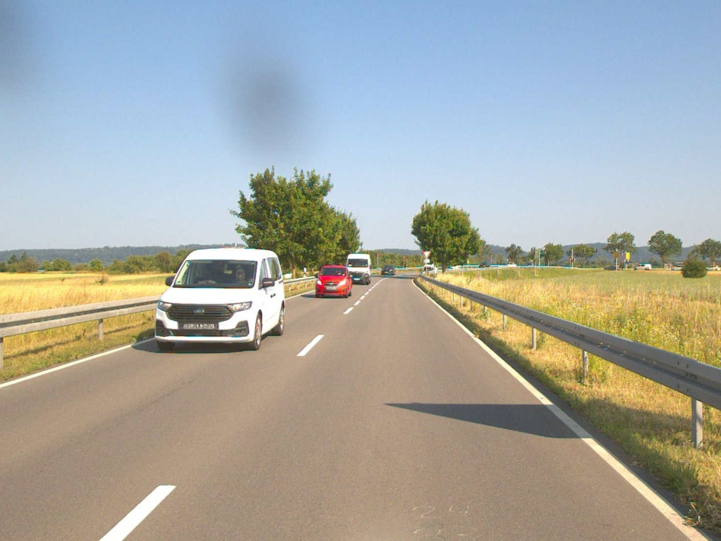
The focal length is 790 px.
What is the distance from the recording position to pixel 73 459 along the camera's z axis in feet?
21.1

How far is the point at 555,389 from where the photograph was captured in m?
9.93

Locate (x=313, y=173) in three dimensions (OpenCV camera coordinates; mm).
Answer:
(-4151, -8279, 71128)

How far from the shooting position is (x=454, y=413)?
8276mm

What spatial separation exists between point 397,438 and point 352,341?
9.13 meters

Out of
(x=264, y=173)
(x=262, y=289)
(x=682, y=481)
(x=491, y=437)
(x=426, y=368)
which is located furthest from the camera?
(x=264, y=173)

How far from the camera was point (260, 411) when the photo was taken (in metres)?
8.42

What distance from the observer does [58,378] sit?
11118 millimetres

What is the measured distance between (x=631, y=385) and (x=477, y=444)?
426cm

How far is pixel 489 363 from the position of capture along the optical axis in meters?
12.6

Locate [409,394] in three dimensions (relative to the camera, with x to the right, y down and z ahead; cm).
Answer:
(58, 142, 948)

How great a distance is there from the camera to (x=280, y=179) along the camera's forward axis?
69.3 m

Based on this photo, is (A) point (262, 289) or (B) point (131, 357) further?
(A) point (262, 289)

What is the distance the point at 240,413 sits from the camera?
332 inches

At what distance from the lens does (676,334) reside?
44.8 feet

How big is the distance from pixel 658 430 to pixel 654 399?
6.54 ft

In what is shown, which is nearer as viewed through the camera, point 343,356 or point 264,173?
point 343,356

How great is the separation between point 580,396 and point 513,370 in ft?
9.68

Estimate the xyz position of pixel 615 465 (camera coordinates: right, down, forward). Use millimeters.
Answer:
(1962, 1427, 5980)

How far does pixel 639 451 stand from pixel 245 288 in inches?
401

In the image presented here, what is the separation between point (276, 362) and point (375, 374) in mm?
2002

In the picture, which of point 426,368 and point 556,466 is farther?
point 426,368

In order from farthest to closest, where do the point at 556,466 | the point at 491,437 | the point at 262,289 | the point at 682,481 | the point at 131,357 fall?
the point at 262,289 > the point at 131,357 > the point at 491,437 > the point at 556,466 > the point at 682,481
